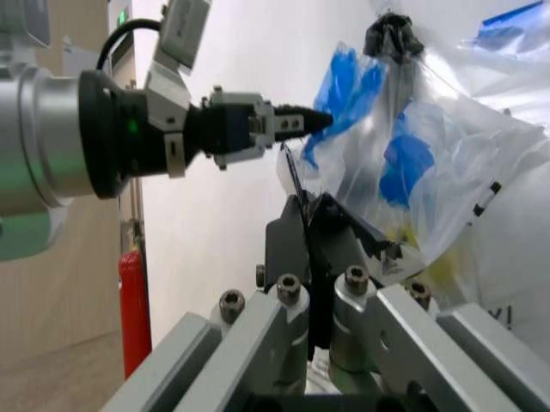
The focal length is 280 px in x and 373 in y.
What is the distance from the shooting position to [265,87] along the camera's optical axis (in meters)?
0.563

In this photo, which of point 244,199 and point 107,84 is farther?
point 244,199

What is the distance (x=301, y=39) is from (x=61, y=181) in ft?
1.447

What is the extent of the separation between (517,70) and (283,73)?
0.352 m

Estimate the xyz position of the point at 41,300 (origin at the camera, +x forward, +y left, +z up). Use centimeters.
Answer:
(159.0, 133.2, -39.7)

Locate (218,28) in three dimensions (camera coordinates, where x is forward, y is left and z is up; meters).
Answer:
(0.652, 0.127, 0.318)

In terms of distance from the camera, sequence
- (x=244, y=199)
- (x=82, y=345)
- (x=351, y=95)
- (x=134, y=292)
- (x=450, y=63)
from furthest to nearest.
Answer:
(x=82, y=345) → (x=134, y=292) → (x=244, y=199) → (x=450, y=63) → (x=351, y=95)

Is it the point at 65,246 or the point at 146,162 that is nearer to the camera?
the point at 146,162

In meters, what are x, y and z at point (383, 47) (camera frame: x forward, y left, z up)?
(0.386, -0.155, 0.169)

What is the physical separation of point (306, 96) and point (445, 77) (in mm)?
225

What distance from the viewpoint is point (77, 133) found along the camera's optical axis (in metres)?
0.168

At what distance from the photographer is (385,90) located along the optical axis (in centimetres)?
37.7

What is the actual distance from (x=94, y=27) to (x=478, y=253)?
99.02 inches

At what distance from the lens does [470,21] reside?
0.344 metres

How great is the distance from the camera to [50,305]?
63.64 inches

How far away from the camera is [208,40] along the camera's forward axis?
675mm

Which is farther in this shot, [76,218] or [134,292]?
[76,218]

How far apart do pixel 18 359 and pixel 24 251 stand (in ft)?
6.207

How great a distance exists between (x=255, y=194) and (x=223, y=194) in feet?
0.325

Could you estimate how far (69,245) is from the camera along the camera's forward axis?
1.704 meters

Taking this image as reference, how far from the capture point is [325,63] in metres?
0.478

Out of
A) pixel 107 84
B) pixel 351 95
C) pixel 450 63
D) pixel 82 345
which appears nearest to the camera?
pixel 107 84

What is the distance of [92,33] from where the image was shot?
1.990 metres
